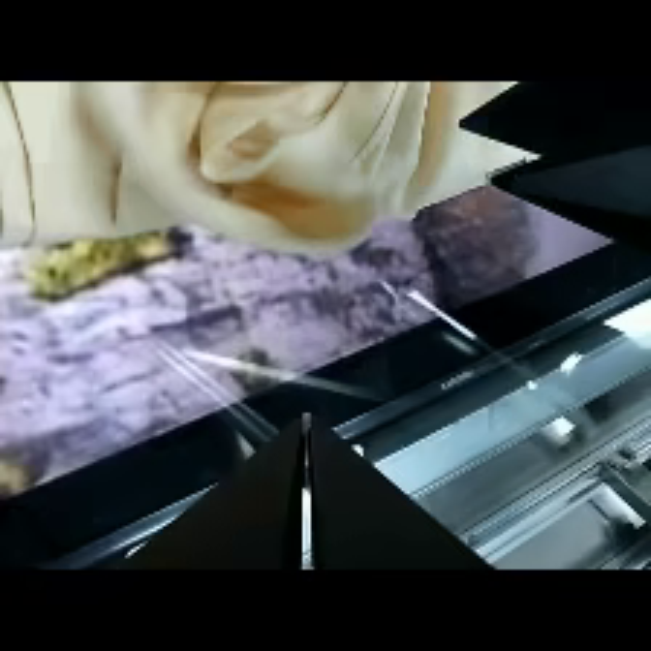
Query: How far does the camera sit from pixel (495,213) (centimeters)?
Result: 45.3 centimetres from the camera.
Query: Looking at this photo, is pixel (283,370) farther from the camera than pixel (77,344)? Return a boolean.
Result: true
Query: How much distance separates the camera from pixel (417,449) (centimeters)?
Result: Around 44.9 centimetres.
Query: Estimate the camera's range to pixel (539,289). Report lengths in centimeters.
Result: Its depth is about 50.0 centimetres.
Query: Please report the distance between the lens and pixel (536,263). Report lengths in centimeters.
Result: 49.0 centimetres, roughly.
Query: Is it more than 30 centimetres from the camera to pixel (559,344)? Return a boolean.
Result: true
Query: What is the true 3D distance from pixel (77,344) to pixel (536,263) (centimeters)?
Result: That's roughly 31.9 centimetres.
